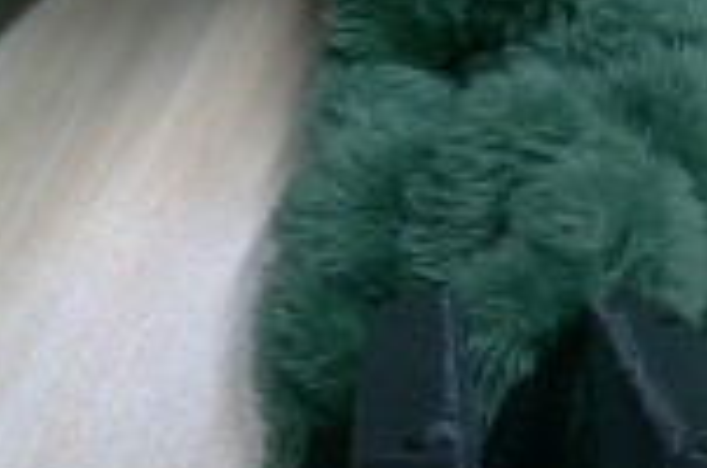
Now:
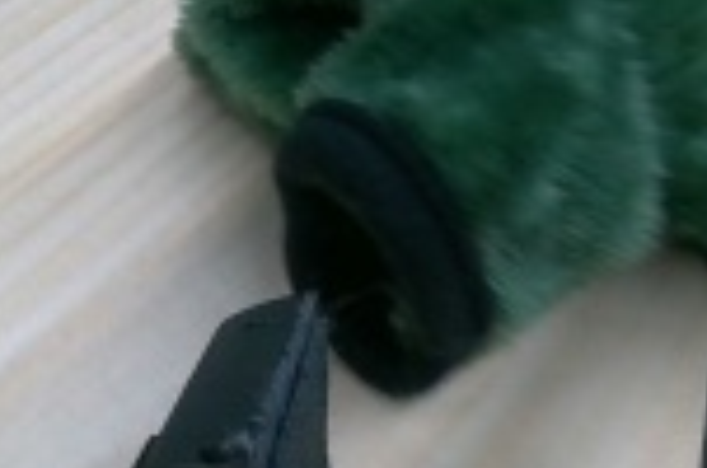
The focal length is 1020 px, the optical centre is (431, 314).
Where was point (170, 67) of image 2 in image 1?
out of view
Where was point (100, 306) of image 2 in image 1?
out of view
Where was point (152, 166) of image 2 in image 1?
out of view
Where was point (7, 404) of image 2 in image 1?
out of view
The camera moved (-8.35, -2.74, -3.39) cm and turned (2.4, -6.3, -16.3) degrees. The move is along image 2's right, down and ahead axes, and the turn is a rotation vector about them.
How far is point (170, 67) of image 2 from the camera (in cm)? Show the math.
In image 1: out of view, so can't triangulate
Depth by eye ≈ 19.5 cm
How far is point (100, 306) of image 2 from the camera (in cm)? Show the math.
In image 1: out of view, so can't triangulate
Depth by eye ≈ 16.5 cm
